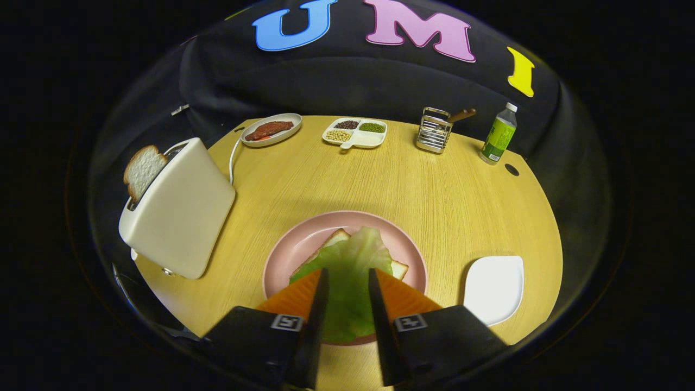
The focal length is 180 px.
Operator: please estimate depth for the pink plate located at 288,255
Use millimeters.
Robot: Roughly 222 mm.
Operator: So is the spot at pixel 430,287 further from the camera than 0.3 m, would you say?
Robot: no
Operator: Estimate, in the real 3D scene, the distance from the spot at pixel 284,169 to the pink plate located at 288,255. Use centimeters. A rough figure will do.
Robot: approx 24 cm
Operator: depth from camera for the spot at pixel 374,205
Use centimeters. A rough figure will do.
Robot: 30 cm or so.
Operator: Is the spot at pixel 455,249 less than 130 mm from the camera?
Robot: no
